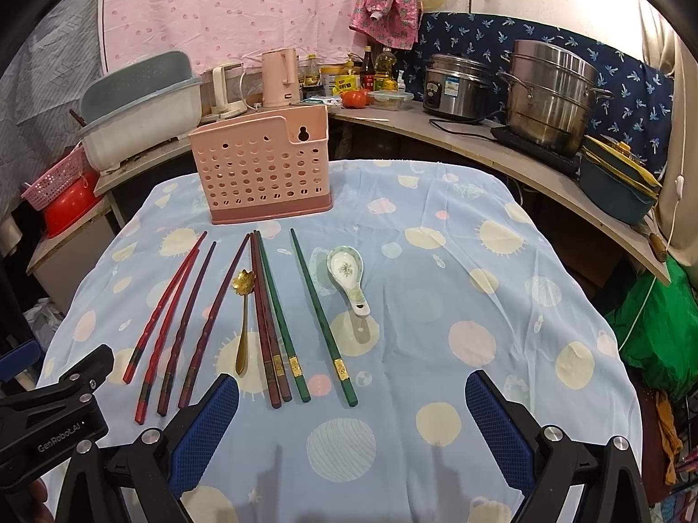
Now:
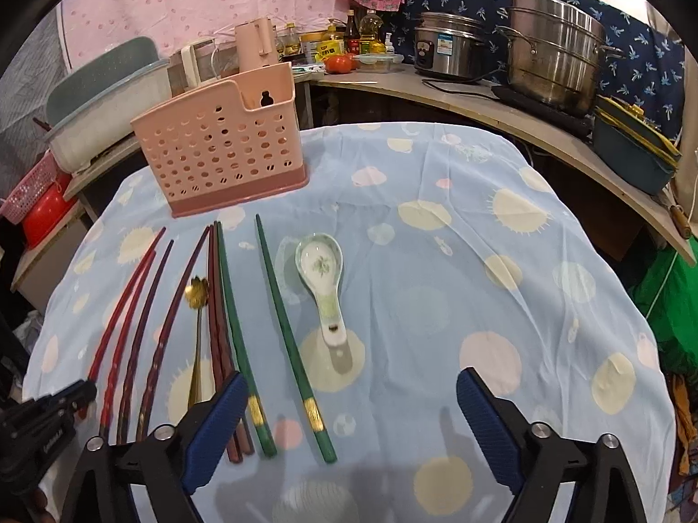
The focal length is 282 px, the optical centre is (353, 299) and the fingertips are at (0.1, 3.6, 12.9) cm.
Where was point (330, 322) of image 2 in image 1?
[357, 303]
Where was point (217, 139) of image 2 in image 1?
[263, 163]
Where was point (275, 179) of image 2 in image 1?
[306, 202]
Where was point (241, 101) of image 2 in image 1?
[288, 134]
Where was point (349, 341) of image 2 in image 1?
[368, 322]
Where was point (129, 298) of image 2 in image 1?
[177, 283]
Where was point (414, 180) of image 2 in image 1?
[418, 211]
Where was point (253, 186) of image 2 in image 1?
[287, 205]
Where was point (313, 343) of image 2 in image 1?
[341, 322]
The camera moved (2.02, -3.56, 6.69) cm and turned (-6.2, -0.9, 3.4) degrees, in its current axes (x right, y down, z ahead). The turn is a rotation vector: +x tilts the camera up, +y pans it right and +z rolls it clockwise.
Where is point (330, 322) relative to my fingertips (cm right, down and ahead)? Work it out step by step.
Match in image 1: (357, 303)
Lens distortion: small
Corrected for the turn = (357, 303) rotated by (6.2, 0.9, -3.4) degrees = (361, 272)
Parallax in y = 272 − 322 = -50 px
Pixels from centre = 272 − 299 = -27 px
Depth = (focal length × move down − pixels from centre × move ahead) / parallax = (282 × (-3.56) − (-27) × 6.69) / (-50) = (-1003.92 − (-180.63)) / (-50) = -823.29 / (-50) = 16.5 cm
Right of the camera = (x − centre x) × depth / focal length = (330 − 353) × 16.5 / 282 = -1.3 cm
Down from the camera = (y − centre y) × depth / focal length = (322 − 299) × 16.5 / 282 = 1.3 cm
Offset = (right, down, depth) − fingertips = (-1.3, 1.3, 16.5) − (0.1, 3.6, 12.9) = (-1.4, -2.3, 3.6) cm
Between the fingers? no
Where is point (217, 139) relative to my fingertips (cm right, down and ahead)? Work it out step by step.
Match in image 1: (263, 163)
Lens distortion: too large to triangulate
Depth ≈ 23.1 cm
Right of the camera ≈ -14.0 cm
Down from the camera ≈ -16.4 cm
Offset = (right, down, depth) − fingertips = (-14.0, -16.4, 23.1) − (0.1, 3.6, 12.9) = (-14.1, -20.0, 10.2) cm
Between the fingers? no
